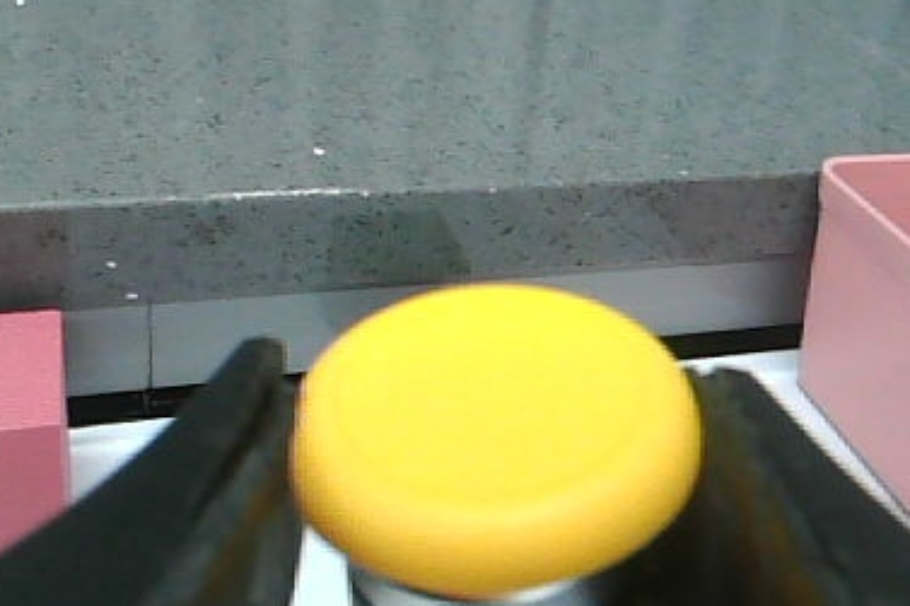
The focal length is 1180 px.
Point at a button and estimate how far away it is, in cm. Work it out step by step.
Pixel: (496, 443)
Endpoints: (293, 441), (698, 441)
Apparent span = 698 - 293 = 405 px
Actual span ≈ 3.6 cm
Distance = focal length × actual span / apparent span = 1180 × 3.6 / 405 = 10.5 cm
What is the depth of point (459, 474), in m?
0.099
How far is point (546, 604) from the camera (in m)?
0.100
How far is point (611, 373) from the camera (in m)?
0.111
